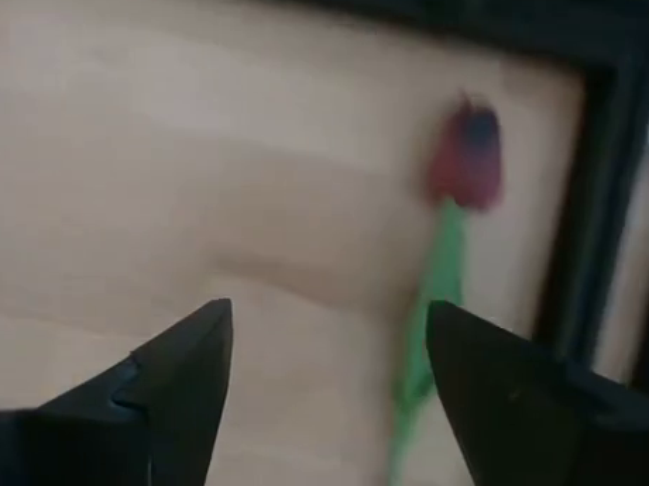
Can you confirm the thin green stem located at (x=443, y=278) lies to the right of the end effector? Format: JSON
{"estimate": true}
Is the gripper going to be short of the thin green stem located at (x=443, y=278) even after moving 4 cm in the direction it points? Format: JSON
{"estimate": true}
